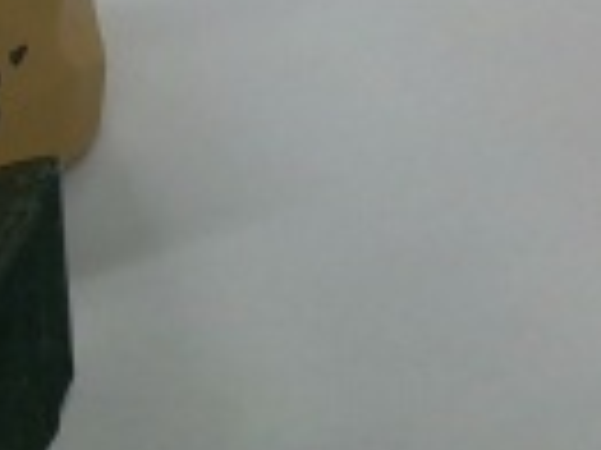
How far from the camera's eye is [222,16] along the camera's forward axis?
0.234 metres

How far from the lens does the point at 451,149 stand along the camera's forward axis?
0.701 feet

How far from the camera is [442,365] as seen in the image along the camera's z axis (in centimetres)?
18.0

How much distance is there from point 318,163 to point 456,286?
0.128 feet

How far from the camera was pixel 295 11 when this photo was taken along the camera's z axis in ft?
0.778

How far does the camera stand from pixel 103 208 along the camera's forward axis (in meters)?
0.194

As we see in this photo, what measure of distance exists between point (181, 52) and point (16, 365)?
0.151 metres

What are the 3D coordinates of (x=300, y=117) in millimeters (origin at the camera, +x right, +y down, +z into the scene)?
(0, -24, 215)

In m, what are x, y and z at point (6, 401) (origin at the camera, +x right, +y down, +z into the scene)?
(-0.024, 0.014, 0.080)

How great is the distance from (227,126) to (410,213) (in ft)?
0.142

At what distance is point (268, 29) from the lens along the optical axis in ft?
0.762

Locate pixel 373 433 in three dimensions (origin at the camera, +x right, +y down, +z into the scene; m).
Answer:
(0.012, 0.035, 0.170)

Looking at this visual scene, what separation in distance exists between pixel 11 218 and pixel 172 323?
9.4 centimetres

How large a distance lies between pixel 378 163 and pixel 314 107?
0.020 m

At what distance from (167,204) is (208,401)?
0.044 m

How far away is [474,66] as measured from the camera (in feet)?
0.760

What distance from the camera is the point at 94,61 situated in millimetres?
182

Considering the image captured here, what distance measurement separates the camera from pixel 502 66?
233 mm
